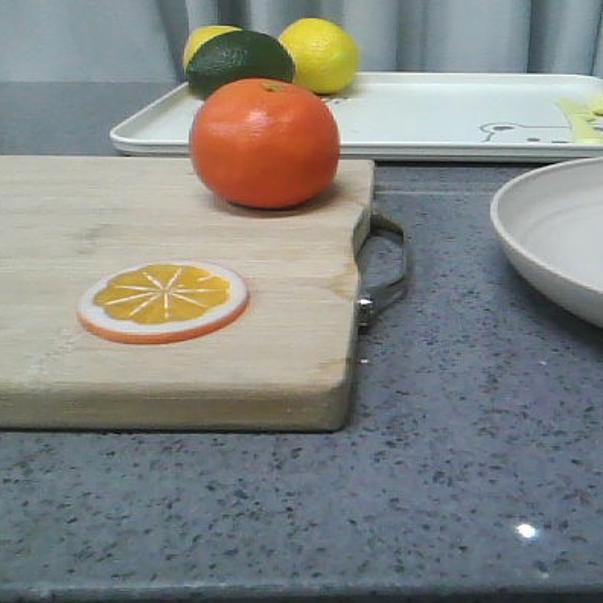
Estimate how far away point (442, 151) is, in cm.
47.5
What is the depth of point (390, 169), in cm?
48.1
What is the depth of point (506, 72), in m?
0.710
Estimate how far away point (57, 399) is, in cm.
22.1
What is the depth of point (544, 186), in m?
0.377
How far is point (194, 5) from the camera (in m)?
0.735
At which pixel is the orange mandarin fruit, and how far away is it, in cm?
(259, 143), 32.8 cm
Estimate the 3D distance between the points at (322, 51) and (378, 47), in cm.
12.3
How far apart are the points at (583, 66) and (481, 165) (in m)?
0.339
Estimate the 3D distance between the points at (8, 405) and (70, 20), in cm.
61.7
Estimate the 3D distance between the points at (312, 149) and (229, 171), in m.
0.039
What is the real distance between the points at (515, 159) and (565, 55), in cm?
32.7
